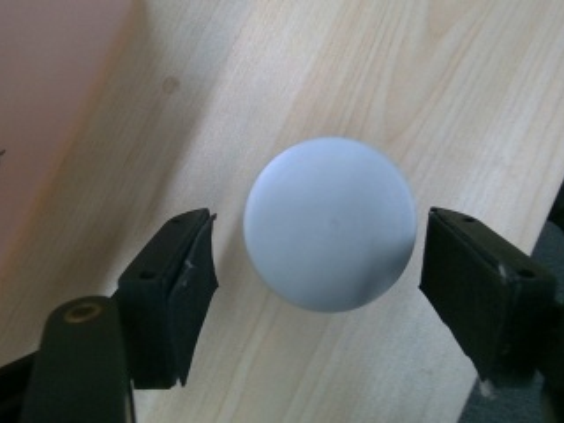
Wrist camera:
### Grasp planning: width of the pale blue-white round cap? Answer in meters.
0.041 metres

